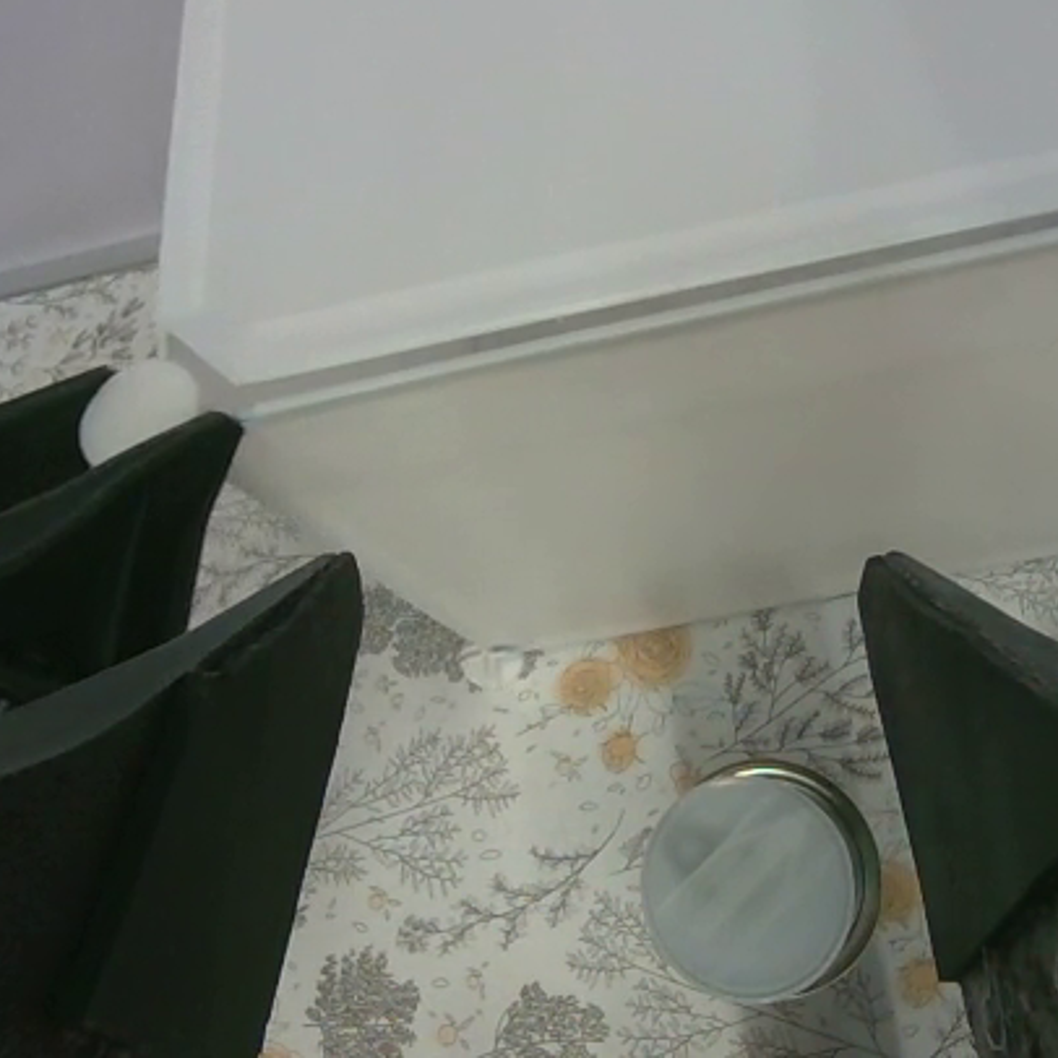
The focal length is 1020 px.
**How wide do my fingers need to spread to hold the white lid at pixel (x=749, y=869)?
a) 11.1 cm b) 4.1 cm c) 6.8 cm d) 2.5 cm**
c

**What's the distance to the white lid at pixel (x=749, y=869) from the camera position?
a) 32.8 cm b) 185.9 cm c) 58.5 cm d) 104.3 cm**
a

